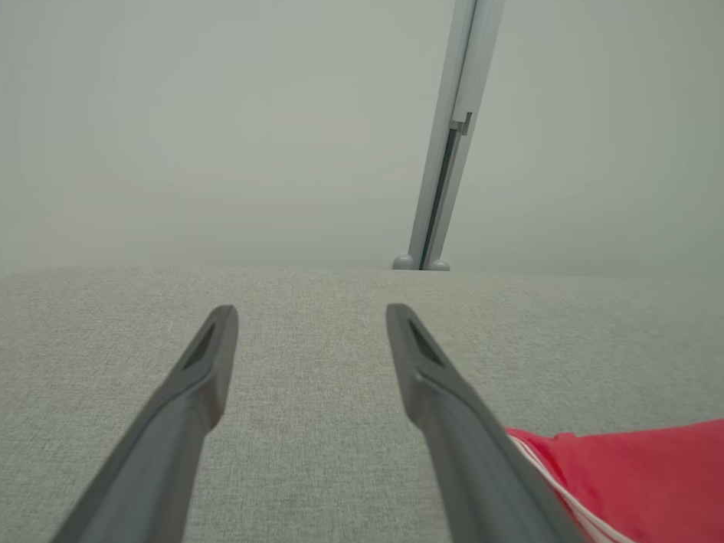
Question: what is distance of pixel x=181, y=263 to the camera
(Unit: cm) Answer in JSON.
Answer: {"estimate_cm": 70.5}

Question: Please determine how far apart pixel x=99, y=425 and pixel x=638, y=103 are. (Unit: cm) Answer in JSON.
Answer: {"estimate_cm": 84.1}

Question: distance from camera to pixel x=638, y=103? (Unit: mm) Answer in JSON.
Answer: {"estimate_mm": 654}

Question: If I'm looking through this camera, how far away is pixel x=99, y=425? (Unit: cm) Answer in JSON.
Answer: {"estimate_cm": 19.5}

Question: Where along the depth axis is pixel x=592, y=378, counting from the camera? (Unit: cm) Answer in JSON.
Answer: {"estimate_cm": 28.0}

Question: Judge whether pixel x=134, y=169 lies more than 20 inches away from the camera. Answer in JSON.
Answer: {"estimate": true}

